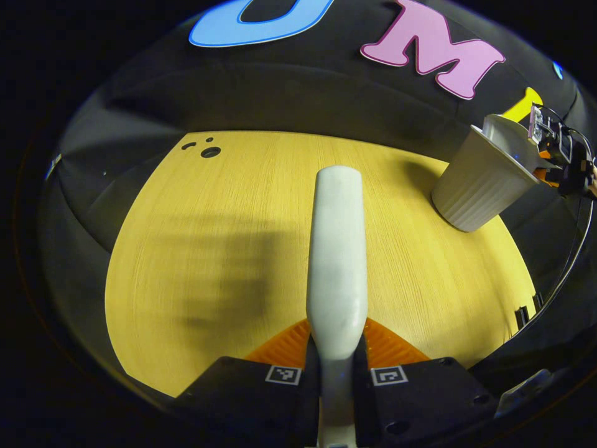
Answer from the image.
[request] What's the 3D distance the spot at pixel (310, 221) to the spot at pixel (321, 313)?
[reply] around 24.8 cm
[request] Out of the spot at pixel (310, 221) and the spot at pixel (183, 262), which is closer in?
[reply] the spot at pixel (183, 262)
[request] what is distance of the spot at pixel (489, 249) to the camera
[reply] around 32.8 cm
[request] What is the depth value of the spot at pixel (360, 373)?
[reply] around 6.5 cm
